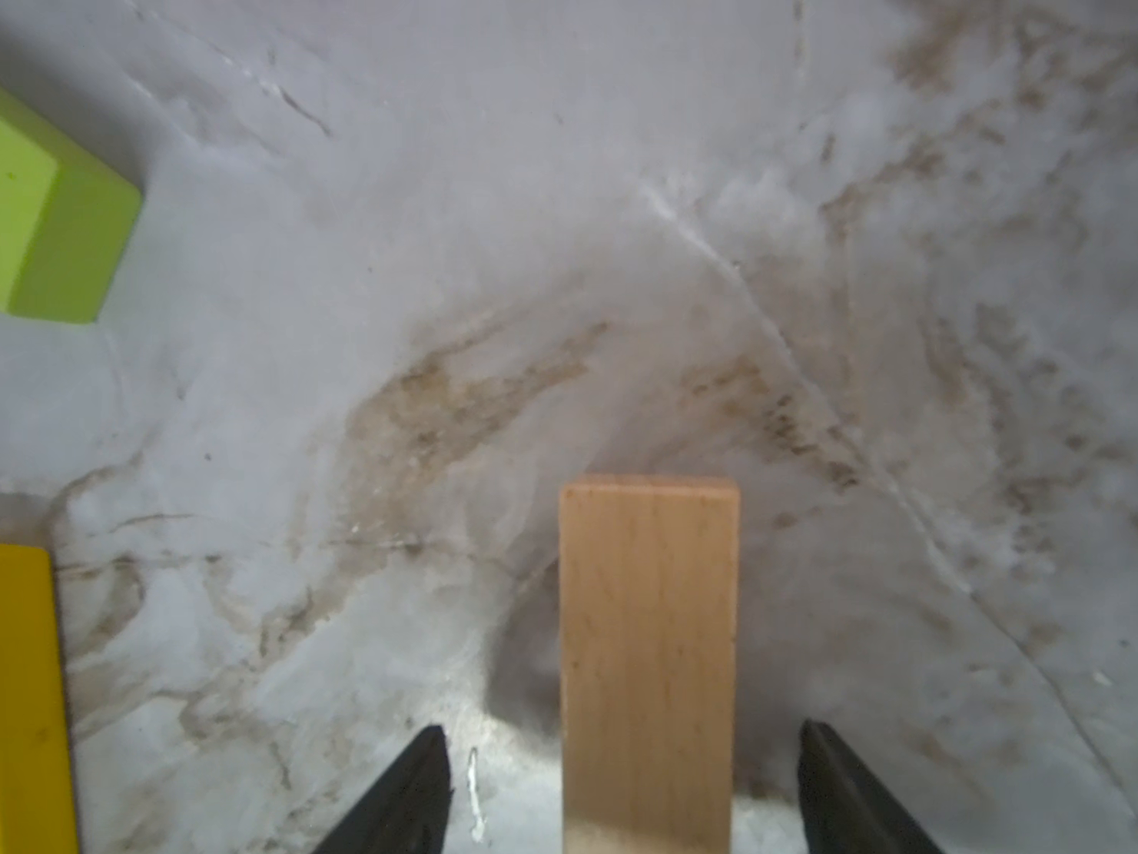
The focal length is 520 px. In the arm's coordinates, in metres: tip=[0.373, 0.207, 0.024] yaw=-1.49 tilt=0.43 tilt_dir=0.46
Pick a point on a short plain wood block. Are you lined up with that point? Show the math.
Short plain wood block: at (646, 679)
Going straight down, the gripper lands at: (630, 754)
Error right in the image ≈ 0.003 m
Error up in the image ≈ 0.017 m
Image right, in the arm's axes = (cos(yaw), sin(yaw)) = (cos(-1.49), sin(-1.49)) = (0.081, -0.997)
Image up, in the arm's axes = (-sin(yaw), cos(yaw)) = (0.997, 0.081)
Move = error right · image right + error up · image up = 0.003 · (0.081, -0.997) + 0.017 · (0.997, 0.081) = (0.017, -0.002) m
New position = tip + move = (0.373, 0.207) + (0.017, -0.002) = (0.390, 0.205) m
Distance to move = √(0.017² + (-0.002)²) = 0.017 m
Lined up (within 0.02 m)? 0.017 < 0.02, so yes
